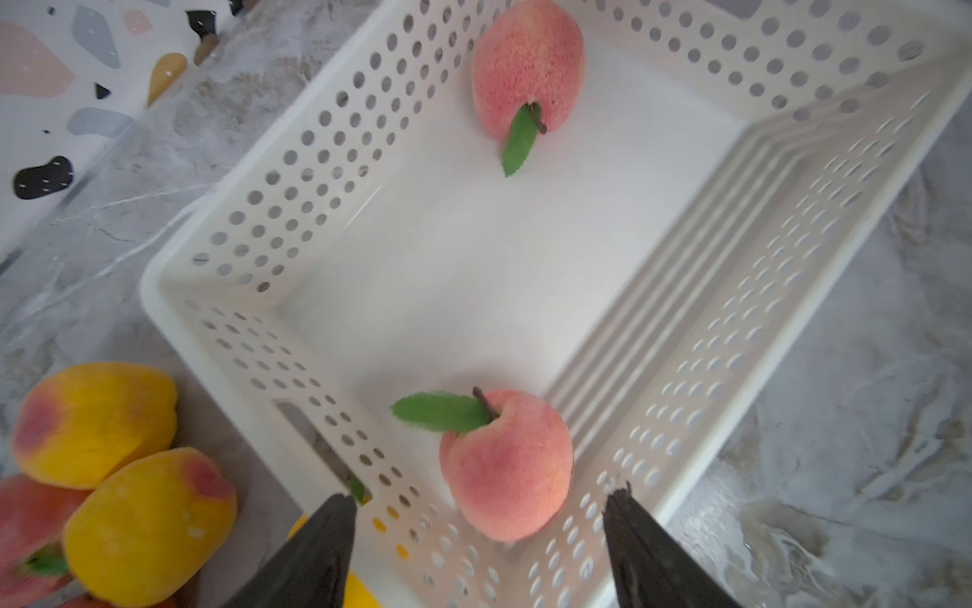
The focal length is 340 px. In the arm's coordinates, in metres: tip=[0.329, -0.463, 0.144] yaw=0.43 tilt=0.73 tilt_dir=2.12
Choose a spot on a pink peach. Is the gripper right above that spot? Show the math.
Pink peach: at (508, 465)
Going straight down, the gripper lands at: (493, 474)
Error right in the image ≈ 0.006 m
Error up in the image ≈ 0.004 m
Image right, in the arm's axes = (cos(yaw), sin(yaw)) = (cos(0.43), sin(0.43)) = (0.909, 0.417)
Image up, in the arm's axes = (-sin(yaw), cos(yaw)) = (-0.417, 0.909)
Move = error right × image right + error up × image up = 0.006 × (0.909, 0.417) + 0.004 × (-0.417, 0.909) = (0.004, 0.006) m
Target = tip + move = (0.329, -0.463) + (0.004, 0.006) = (0.333, -0.457) m
Distance to move = √(0.004² + 0.006²) = 0.007 m
Lined up (within 0.02 m)? 0.007 < 0.02, so yes
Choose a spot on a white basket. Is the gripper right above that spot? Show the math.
White basket: at (585, 281)
Going straight down, the gripper lands at: (493, 474)
Error right in the image ≈ 0.058 m
Error up in the image ≈ 0.101 m
Image right, in the arm's axes = (cos(yaw), sin(yaw)) = (cos(0.43), sin(0.43)) = (0.909, 0.417)
Image up, in the arm's axes = (-sin(yaw), cos(yaw)) = (-0.417, 0.909)
Move = error right × image right + error up × image up = 0.058 × (0.909, 0.417) + 0.101 × (-0.417, 0.909) = (0.011, 0.116) m
Target = tip + move = (0.329, -0.463) + (0.011, 0.116) = (0.340, -0.347) m
Distance to move = √(0.011² + 0.116²) = 0.117 m
Lined up (within 0.02 m)? 0.117 ≥ 0.02, so no
